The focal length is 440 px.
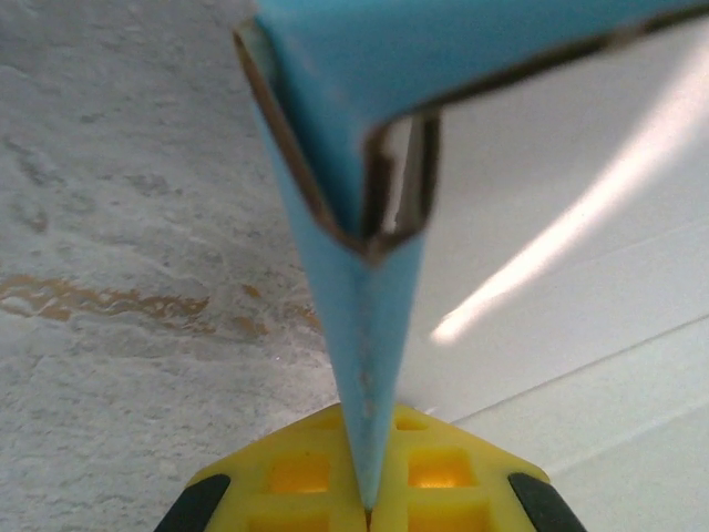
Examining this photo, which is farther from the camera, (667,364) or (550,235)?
(667,364)

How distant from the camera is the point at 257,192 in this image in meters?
0.098

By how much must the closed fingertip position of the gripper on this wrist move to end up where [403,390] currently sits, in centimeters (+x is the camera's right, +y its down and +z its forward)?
(1.2, 0.2, 3.8)

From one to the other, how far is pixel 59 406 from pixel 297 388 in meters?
0.058

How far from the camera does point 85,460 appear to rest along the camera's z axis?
0.111m

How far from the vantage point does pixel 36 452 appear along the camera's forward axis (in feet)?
0.350

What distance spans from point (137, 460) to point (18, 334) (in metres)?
0.045

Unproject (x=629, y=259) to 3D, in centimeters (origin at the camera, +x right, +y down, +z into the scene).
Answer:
(8.5, -0.2, 13.6)

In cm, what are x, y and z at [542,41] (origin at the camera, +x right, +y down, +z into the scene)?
(4.4, -5.4, 10.3)

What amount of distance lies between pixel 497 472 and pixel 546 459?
4.62 inches

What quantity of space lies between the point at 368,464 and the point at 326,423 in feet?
0.059

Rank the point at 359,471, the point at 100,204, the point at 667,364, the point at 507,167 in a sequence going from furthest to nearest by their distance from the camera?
the point at 667,364 > the point at 507,167 > the point at 100,204 > the point at 359,471

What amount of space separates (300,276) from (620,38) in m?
0.101

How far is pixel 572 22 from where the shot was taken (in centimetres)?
10.3

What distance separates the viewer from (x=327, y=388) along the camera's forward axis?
123mm

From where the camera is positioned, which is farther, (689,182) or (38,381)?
(689,182)

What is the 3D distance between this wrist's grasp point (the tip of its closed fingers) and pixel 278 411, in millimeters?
38

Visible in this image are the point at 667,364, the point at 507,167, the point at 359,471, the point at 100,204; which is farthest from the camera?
the point at 667,364

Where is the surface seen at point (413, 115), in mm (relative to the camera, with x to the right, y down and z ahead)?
(13, -35, 101)

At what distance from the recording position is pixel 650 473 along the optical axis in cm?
18.1

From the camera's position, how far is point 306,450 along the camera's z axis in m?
0.071

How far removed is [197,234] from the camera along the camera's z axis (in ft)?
0.322

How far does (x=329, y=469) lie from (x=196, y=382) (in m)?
0.057

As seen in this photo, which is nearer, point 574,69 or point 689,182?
point 574,69

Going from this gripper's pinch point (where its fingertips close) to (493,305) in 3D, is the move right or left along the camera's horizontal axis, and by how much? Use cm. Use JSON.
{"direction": "right", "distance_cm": 3.8}

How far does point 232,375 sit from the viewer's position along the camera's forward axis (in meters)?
0.113

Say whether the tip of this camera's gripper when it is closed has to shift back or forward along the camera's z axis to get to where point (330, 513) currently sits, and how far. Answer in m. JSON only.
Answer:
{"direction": "back", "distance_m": 0.037}
